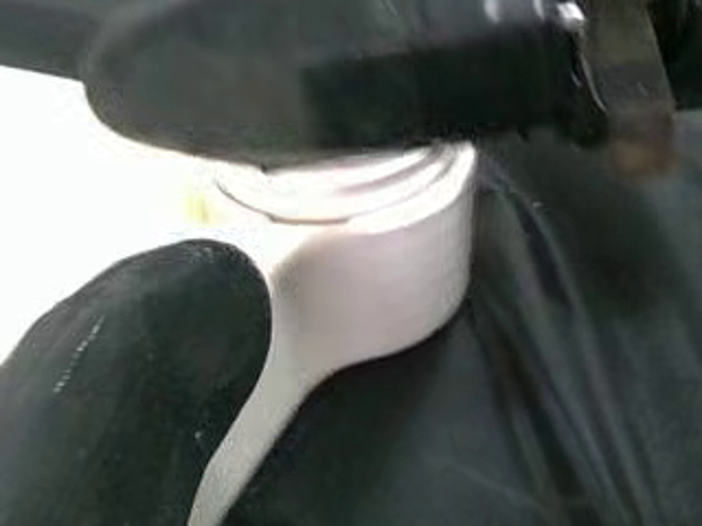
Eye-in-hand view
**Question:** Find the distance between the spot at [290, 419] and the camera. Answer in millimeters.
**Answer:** about 162mm

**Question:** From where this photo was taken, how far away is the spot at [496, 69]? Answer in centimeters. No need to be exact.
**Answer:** about 11cm

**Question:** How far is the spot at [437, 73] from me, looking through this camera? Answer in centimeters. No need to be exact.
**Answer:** about 11cm

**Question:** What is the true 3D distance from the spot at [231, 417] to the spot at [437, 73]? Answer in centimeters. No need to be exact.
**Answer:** about 5cm

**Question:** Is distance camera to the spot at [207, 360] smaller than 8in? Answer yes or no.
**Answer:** yes

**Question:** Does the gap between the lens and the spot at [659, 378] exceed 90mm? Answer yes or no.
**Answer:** yes

